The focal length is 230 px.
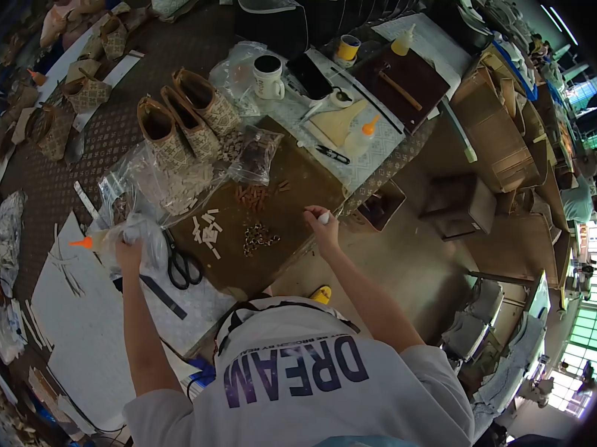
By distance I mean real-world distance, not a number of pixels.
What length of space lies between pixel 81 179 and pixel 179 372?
2.480ft

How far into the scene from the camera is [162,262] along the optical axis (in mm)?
533

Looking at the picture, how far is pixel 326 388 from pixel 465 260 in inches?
79.83

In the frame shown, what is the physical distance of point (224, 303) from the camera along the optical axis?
22.93 inches

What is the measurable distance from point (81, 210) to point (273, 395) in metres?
0.86

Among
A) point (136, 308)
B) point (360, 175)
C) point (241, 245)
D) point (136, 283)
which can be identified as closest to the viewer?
point (136, 308)

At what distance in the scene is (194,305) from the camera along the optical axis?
57.1cm

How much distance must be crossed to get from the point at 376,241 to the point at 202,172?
3.864ft

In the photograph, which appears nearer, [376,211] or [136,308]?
[136,308]

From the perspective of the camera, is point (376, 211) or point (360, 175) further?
point (376, 211)

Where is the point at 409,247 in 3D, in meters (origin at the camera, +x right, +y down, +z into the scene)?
(0.804, 0.168, 1.514)

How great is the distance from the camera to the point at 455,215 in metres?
1.53

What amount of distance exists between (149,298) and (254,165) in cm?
50.4

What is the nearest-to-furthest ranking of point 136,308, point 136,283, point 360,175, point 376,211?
1. point 136,308
2. point 136,283
3. point 360,175
4. point 376,211

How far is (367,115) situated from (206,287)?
28.81 inches

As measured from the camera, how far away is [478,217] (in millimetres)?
1142

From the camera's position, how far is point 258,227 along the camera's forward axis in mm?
596

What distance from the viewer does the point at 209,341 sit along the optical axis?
57.7 cm

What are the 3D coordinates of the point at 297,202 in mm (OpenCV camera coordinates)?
(-3, -56, 617)

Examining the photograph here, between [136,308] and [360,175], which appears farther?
[360,175]

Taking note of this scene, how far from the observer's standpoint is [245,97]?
24.01 inches

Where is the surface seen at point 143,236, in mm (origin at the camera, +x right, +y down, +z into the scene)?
(-408, 31, 509)

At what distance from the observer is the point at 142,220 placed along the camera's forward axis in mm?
525
